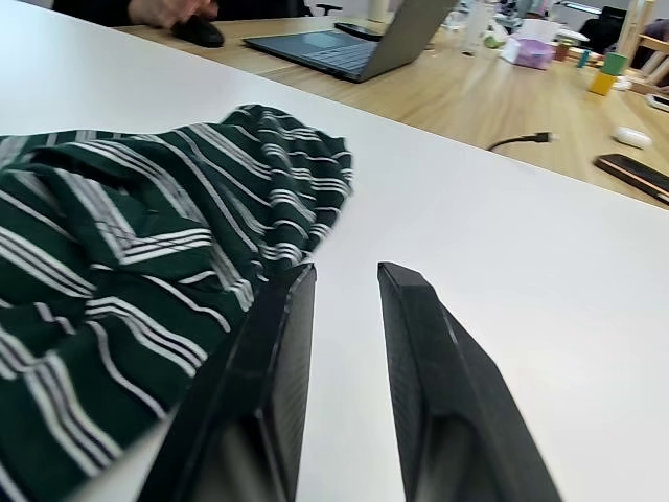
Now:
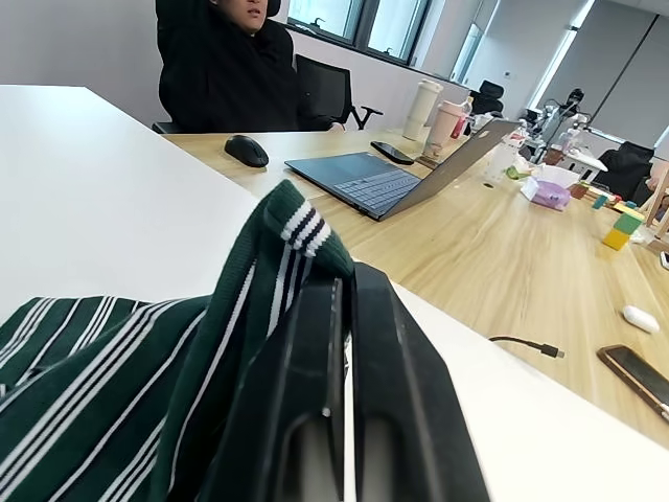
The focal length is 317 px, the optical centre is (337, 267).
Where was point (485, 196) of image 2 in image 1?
[465, 61]
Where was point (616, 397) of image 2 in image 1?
[614, 192]
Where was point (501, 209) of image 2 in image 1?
[484, 70]
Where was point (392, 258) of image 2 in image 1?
[380, 108]
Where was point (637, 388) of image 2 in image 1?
[634, 181]
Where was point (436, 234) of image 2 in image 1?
[420, 89]
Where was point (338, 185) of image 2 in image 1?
[306, 54]
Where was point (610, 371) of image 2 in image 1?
[607, 173]
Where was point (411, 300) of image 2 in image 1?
[404, 133]
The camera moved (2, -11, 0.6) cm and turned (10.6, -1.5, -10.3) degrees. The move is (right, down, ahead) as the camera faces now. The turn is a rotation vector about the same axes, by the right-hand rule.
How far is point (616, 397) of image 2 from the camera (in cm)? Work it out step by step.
Same point in image 1: (614, 192)
Lens distortion: small
Corrected for the turn = (614, 192) rotated by (-10.6, 1.5, 10.3) degrees = (629, 302)
Disparity in y = 302 − 397 = -95 px
Pixels from centre = 302 − 267 = 35 px
Depth = (focal length × move down − pixels from centre × move ahead) / disparity = (317 × (-11) − 35 × 0.6) / (-95) = (-3487 − 21) / (-95) = -3508 / (-95) = 36.9 cm
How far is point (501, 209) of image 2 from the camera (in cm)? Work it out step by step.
Same point in image 1: (484, 70)
Lens distortion: small
Corrected for the turn = (484, 70) rotated by (-10.6, 1.5, 10.3) degrees = (507, 168)
Disparity in y = 168 − 209 = -41 px
Pixels from centre = 168 − 267 = -99 px
Depth = (focal length × move down − pixels from centre × move ahead) / disparity = (317 × (-11) − (-99) × 0.6) / (-41) = (-3487 − (-59.4)) / (-41) = -3427.6 / (-41) = 83.6 cm
